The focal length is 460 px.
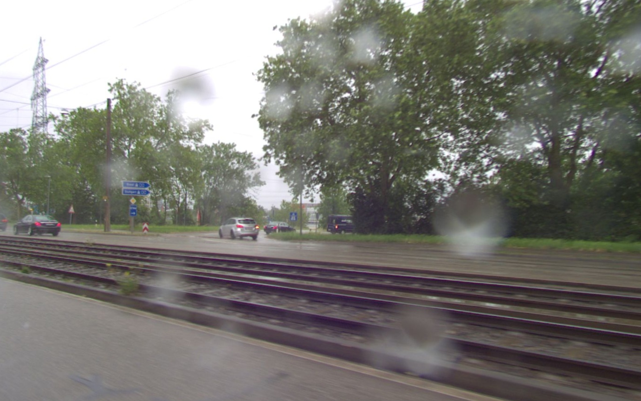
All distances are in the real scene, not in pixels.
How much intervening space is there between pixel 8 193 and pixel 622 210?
69.9 metres

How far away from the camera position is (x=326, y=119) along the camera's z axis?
115 feet

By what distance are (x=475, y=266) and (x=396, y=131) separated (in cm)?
1140

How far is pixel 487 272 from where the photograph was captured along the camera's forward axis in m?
12.5

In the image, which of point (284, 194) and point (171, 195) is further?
point (171, 195)

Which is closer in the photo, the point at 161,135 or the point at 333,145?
the point at 333,145

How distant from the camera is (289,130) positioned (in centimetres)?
3389

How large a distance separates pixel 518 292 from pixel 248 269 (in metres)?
7.03

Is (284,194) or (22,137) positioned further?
(22,137)

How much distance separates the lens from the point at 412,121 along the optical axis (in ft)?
82.6

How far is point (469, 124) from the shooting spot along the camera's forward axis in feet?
93.1

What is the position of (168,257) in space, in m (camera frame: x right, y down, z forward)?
(-5.20, 1.88, 15.40)

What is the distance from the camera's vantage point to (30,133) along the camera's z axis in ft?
205

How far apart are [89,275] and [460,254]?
15.4m

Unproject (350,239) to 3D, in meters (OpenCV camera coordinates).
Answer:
(1.78, 2.35, 29.14)

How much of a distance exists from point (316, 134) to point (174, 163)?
28.1 m

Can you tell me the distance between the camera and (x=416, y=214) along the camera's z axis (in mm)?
33278

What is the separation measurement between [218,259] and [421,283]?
7.26m

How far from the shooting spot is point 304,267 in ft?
42.1

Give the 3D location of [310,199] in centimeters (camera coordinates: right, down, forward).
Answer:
(-97, -13, 4069)

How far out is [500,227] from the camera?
28466mm

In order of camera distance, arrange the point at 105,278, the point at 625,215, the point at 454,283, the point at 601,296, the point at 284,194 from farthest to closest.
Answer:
1. the point at 284,194
2. the point at 625,215
3. the point at 105,278
4. the point at 454,283
5. the point at 601,296

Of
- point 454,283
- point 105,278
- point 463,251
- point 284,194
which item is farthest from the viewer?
point 284,194
